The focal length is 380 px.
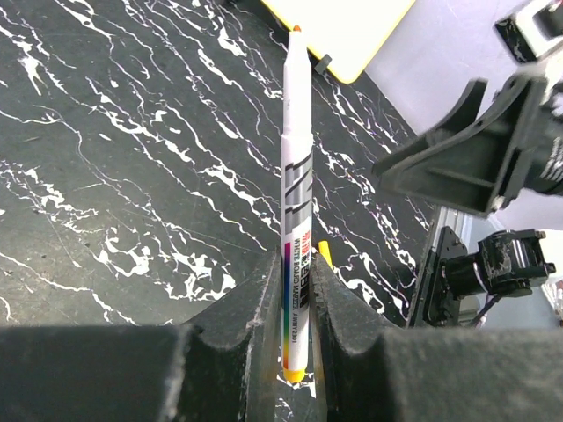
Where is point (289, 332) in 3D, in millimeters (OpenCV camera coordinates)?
(3, 43, 135)

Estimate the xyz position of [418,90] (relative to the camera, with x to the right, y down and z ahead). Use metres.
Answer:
(0.255, -0.223, 0.695)

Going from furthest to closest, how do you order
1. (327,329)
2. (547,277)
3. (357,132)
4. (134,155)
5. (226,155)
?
1. (357,132)
2. (547,277)
3. (226,155)
4. (134,155)
5. (327,329)

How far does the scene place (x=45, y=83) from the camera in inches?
12.77

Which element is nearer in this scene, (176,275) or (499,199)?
(499,199)

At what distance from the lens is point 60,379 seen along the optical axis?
32 millimetres

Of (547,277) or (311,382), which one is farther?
(547,277)

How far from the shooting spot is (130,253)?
31.7cm

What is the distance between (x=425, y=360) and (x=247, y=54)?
51.3 centimetres

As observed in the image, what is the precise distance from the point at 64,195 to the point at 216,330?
0.277 m

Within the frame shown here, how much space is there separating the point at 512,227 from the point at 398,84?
0.404 meters

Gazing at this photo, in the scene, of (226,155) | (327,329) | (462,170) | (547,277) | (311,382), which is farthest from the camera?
(547,277)

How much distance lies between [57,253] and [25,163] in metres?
0.074

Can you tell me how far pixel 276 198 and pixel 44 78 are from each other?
0.242 meters

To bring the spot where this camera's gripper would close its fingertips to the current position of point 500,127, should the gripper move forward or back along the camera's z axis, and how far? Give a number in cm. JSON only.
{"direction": "forward", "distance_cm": 10.3}

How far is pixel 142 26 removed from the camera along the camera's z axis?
407 mm

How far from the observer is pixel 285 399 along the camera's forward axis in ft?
1.163

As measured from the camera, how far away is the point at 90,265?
0.970 feet

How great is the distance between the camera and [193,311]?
1.087ft

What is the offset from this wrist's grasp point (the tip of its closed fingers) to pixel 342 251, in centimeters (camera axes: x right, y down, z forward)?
(7.1, 3.1, 32.3)

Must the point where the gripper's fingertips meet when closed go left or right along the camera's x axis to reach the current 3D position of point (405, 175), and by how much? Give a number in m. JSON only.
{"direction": "right", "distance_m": 0.088}

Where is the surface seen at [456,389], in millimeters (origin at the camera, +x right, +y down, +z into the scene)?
(14, 14, 30)

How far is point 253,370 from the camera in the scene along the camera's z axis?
6.6cm

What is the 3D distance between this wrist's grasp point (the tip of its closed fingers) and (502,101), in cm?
19.7

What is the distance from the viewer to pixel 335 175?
0.517m

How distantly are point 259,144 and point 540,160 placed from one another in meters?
0.285

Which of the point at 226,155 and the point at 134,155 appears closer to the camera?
the point at 134,155
